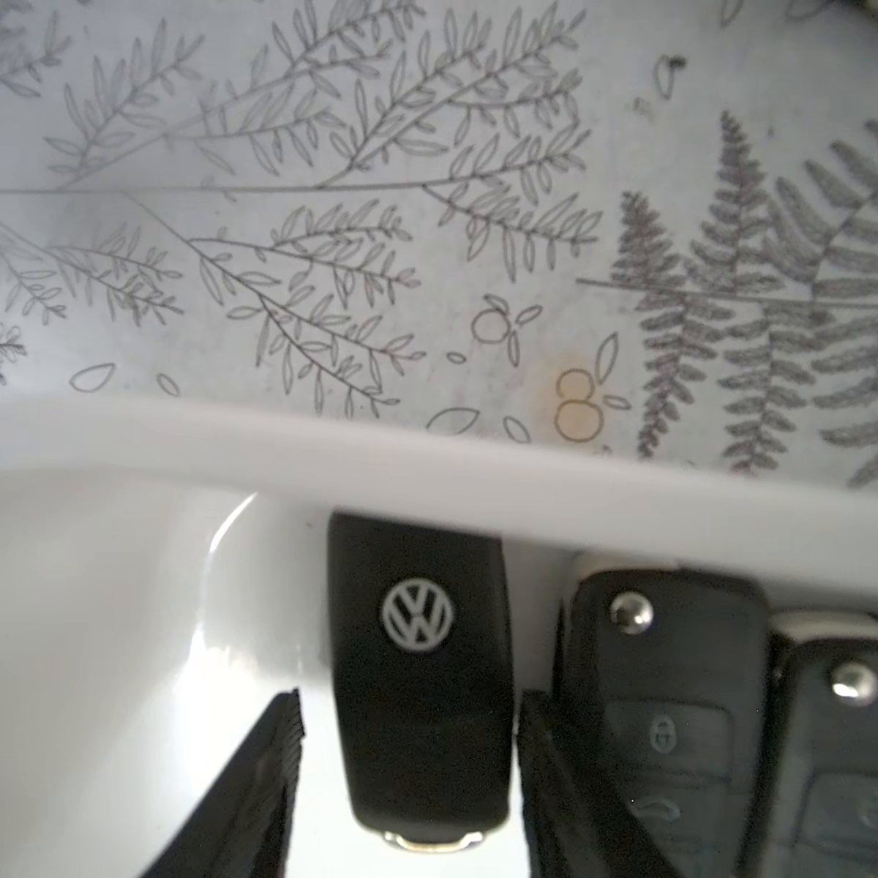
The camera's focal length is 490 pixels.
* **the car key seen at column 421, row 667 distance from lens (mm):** 88
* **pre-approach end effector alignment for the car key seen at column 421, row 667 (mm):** right by 2 / up by 14
